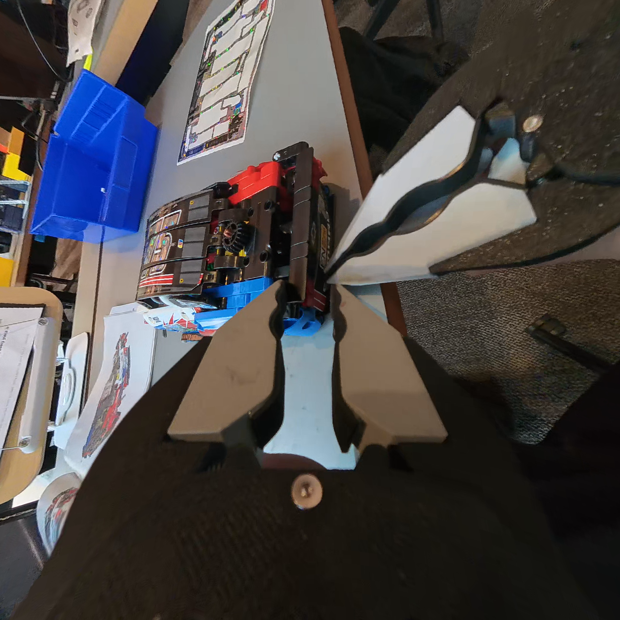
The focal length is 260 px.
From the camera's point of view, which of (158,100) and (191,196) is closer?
(191,196)

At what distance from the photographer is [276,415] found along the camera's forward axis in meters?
0.075

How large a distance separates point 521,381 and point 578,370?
10.4cm

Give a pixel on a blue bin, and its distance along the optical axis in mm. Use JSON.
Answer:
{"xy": [94, 160], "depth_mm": 586}

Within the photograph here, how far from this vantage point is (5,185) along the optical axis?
4.867 ft

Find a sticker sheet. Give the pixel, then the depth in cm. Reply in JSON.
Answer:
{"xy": [224, 77], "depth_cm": 31.8}

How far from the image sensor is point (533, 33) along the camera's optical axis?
9.5 centimetres

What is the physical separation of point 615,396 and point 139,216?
2.147ft

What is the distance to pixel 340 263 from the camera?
0.507 feet

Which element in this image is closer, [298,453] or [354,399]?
[354,399]

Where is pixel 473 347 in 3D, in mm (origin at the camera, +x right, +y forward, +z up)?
(441, 699, -101)

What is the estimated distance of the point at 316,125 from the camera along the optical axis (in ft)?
0.702

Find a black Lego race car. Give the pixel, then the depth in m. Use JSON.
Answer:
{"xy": [234, 234], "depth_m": 0.162}

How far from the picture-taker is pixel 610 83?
82 millimetres

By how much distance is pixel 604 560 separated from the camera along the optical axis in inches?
6.52

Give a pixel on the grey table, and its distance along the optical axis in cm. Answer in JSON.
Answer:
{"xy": [302, 83], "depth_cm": 23.2}

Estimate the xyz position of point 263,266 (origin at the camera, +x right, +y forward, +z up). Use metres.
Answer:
(-0.027, 0.151, 0.025)

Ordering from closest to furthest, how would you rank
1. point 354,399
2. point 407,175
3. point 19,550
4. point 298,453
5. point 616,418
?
1. point 354,399
2. point 407,175
3. point 298,453
4. point 616,418
5. point 19,550

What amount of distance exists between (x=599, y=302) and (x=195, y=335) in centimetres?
80.8

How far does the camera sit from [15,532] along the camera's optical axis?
16.04 inches

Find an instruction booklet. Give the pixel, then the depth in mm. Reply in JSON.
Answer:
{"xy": [110, 379], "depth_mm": 404}

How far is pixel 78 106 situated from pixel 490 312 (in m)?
0.966
